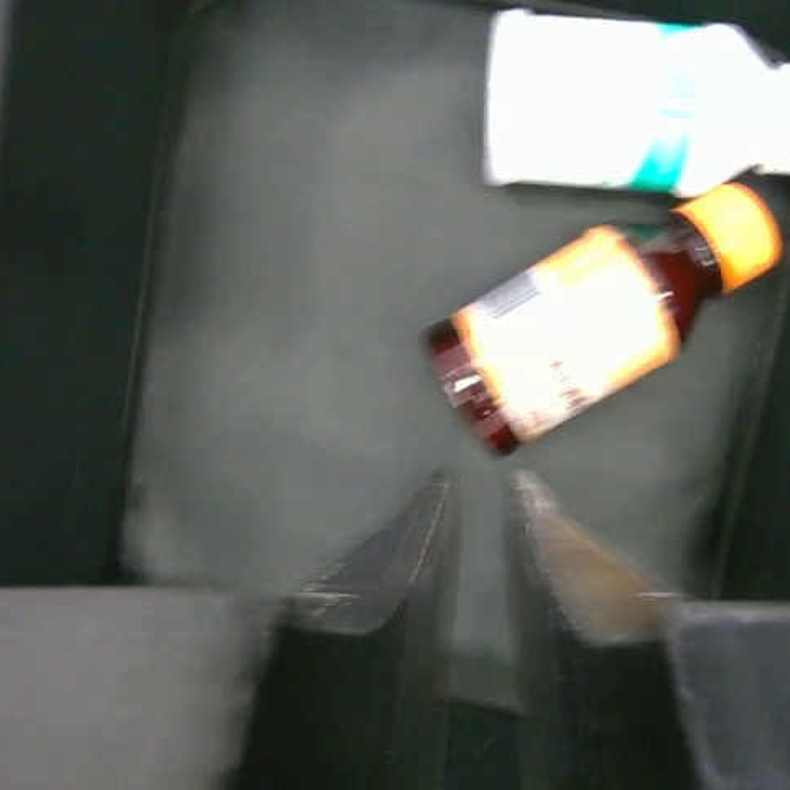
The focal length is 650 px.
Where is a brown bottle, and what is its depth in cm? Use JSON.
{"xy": [604, 311], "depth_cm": 17.1}
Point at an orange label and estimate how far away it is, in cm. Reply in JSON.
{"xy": [571, 329], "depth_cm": 17.1}
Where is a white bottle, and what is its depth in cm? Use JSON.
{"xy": [596, 102], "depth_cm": 16.8}
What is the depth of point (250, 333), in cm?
22.4
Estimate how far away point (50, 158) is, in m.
0.155
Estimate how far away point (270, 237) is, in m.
0.220
